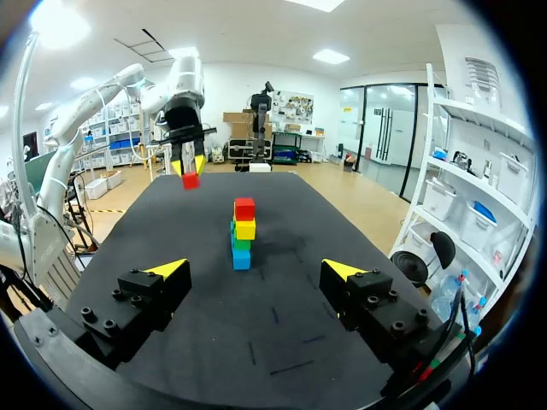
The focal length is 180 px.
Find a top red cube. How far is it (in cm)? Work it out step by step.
Position in the image: (244, 204)
Endpoints: (244, 198), (244, 220)
Span in pixels = 220 - 198 = 22 px
True span ≈ 3.7 cm
Depth = focal length · true span / span in pixels = 180 · 3.7 / 22 = 30.3 cm
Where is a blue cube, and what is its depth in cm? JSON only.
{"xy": [242, 256], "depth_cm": 30.7}
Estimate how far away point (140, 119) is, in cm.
318.8
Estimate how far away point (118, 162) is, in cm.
347.2
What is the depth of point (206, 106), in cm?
382.6
